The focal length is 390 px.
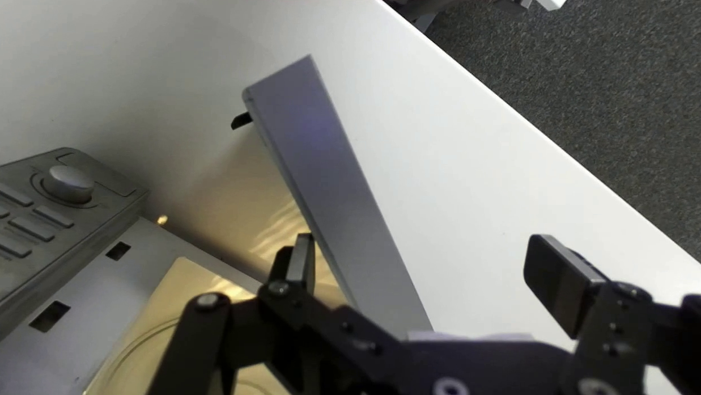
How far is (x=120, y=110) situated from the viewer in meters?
0.355

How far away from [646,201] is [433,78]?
5.375ft

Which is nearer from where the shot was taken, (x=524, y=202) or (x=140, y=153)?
(x=140, y=153)

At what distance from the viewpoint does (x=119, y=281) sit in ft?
0.923

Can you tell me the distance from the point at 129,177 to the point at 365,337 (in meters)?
0.363

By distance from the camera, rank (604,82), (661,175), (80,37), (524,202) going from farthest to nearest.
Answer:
(661,175) → (604,82) → (524,202) → (80,37)

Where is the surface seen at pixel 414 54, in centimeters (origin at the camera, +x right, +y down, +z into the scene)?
(6.2, -13.8, 37.6)

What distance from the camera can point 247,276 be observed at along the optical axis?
0.404 m

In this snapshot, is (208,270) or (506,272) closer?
(208,270)

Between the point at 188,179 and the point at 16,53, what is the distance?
17.4 cm

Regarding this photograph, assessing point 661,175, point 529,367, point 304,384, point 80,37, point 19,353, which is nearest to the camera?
point 529,367

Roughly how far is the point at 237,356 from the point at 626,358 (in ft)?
0.308

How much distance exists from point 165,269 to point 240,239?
91mm

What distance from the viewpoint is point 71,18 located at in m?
0.329

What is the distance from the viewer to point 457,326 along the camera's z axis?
477mm

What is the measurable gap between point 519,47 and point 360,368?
1.459 metres

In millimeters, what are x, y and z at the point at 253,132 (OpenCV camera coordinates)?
(-95, -63, 376)

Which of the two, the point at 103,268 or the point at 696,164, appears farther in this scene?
the point at 696,164

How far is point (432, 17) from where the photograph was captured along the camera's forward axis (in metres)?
1.160

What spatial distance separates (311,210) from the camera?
16.7 cm

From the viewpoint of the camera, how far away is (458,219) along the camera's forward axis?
1.423ft

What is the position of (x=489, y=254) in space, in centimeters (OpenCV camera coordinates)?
(16.1, 6.6, 45.3)

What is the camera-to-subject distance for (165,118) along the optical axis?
36.2cm
